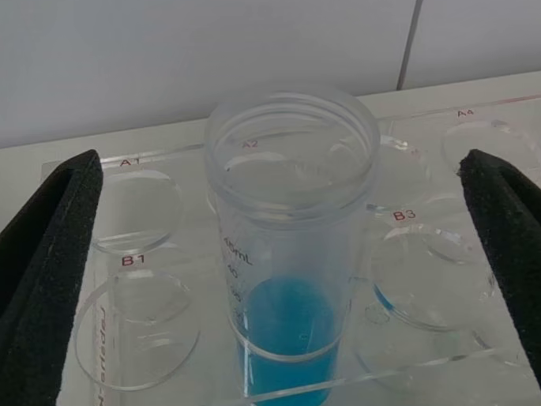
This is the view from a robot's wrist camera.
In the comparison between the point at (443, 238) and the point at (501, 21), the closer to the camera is the point at (443, 238).
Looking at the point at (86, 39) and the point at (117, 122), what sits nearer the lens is the point at (86, 39).
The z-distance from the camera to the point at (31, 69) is 23.8 centimetres.
